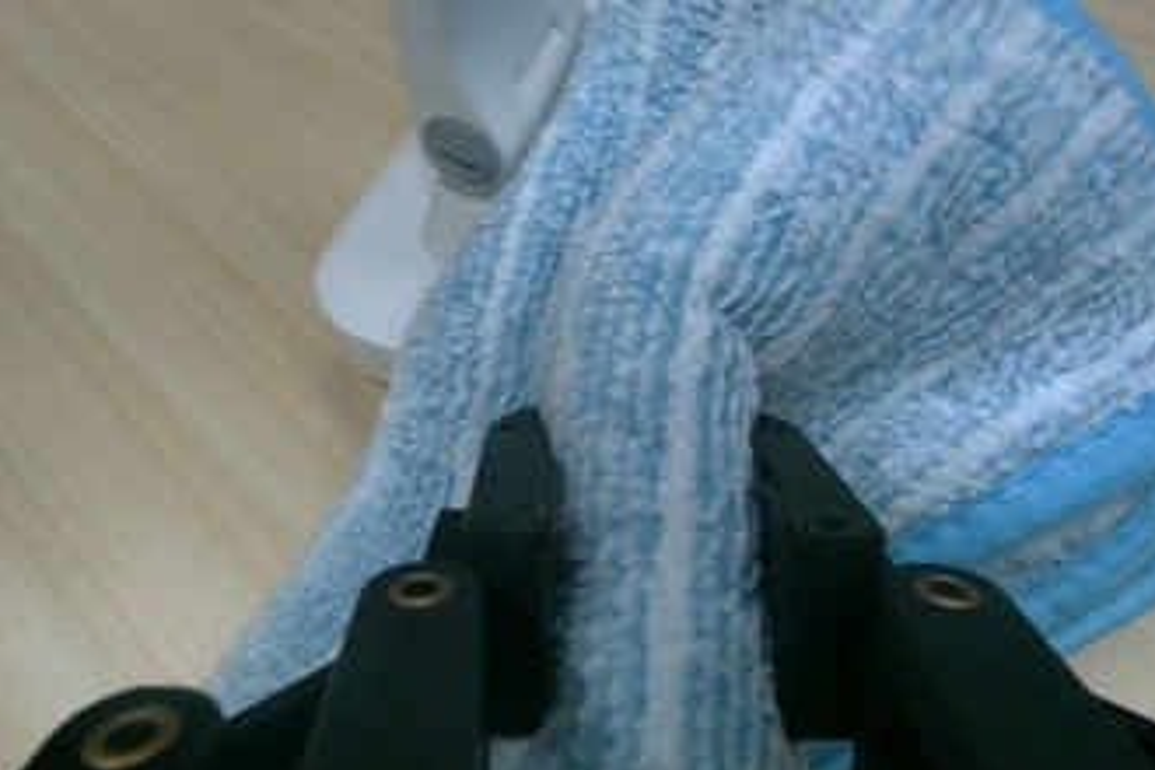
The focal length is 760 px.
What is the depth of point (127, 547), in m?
0.126
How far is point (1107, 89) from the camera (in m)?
0.095
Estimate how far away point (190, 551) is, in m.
0.126
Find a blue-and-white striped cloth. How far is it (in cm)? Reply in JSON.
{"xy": [911, 264], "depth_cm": 10.6}
